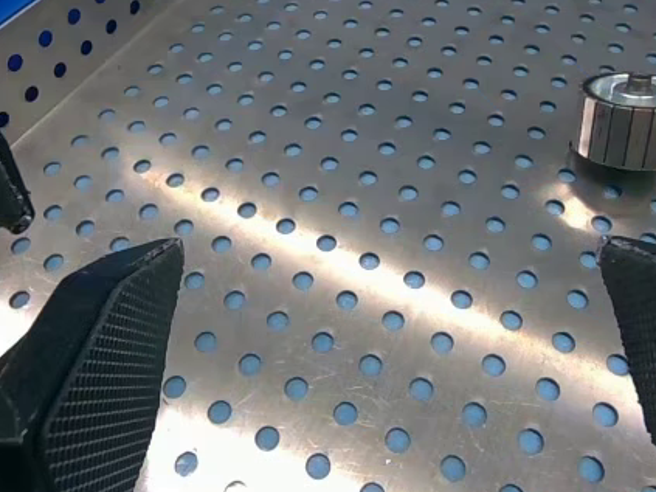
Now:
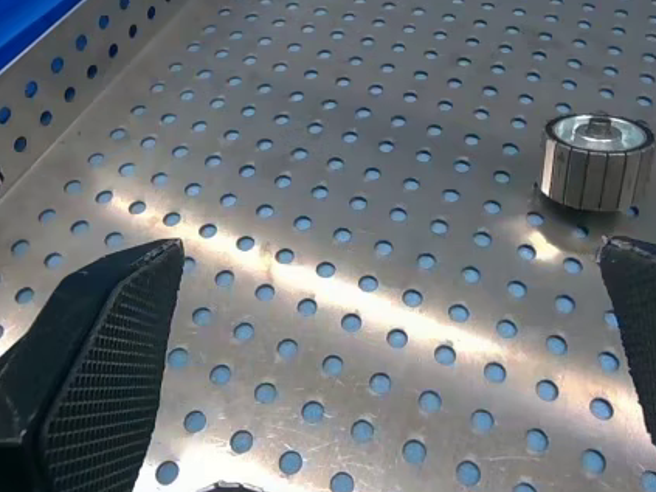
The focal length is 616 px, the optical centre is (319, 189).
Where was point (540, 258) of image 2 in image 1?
[569, 216]
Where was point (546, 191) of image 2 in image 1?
[583, 151]
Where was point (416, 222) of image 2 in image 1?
[444, 171]
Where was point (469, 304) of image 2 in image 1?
[490, 253]
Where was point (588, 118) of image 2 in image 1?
[628, 76]
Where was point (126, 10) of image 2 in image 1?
out of view
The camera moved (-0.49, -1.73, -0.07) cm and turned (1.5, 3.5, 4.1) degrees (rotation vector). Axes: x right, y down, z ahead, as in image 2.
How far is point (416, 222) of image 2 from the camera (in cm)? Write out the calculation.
In image 1: (444, 171)
Lens distortion: small
Corrected for the turn = (444, 171) rotated by (-1.5, -3.5, -4.1) degrees = (404, 180)
Shift in y = 180 - 222 = -42 px
Pixels from centre = 180 - 189 = -9 px
Depth = (focal length · move down - pixels from centre · move ahead) / shift = (616 · (-1.73) - (-9) · (-0.07)) / (-42) = (-1065.68 - 0.63) / (-42) = -1066.31 / (-42) = 25.4 cm
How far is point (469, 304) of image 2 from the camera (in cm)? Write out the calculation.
In image 1: (490, 253)
Lens distortion: small
Corrected for the turn = (490, 253) rotated by (-1.5, -3.5, -4.1) degrees = (455, 257)
Shift in y = 257 - 304 = -47 px
Pixels from centre = 257 - 189 = 68 px
Depth = (focal length · move down - pixels from centre · move ahead) / shift = (616 · (-1.73) - 68 · (-0.07)) / (-47) = (-1065.68 - (-4.76)) / (-47) = -1060.92 / (-47) = 22.6 cm
